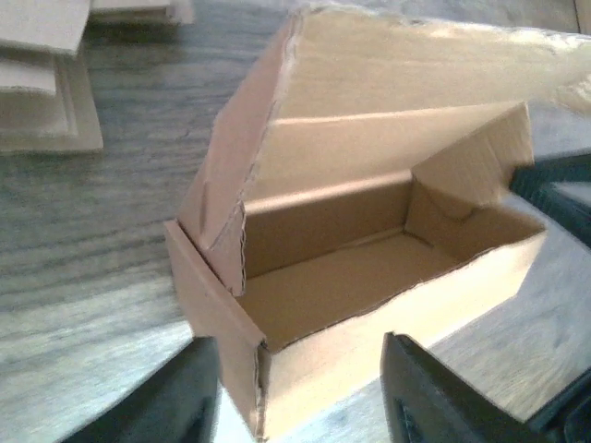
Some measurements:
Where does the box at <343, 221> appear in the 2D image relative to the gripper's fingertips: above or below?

In the 2D image, the box at <343, 221> is above the gripper's fingertips.

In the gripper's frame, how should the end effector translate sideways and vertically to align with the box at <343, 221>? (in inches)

It's 1.1 inches right and 1.1 inches down in the gripper's frame.

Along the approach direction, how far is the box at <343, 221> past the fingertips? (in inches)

Around 5.8 inches forward.

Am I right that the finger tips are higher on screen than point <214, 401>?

Yes.

